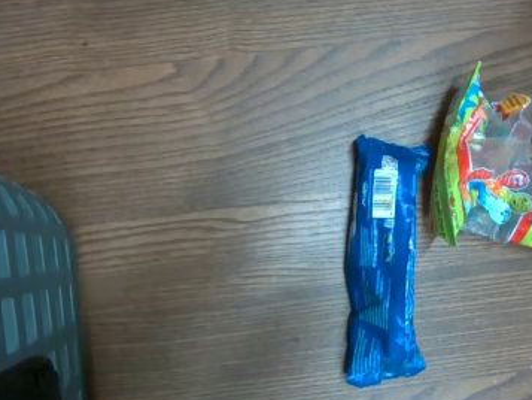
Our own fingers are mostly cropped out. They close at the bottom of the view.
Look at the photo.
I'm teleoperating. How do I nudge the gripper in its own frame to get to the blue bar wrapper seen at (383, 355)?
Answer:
Right by 5.6 cm, down by 17.7 cm, forward by 20.2 cm
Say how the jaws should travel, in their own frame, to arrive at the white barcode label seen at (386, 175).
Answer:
Right by 5.9 cm, down by 6.2 cm, forward by 26.7 cm
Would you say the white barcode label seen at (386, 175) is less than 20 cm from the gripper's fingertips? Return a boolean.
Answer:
False
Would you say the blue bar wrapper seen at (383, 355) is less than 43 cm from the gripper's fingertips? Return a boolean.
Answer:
True
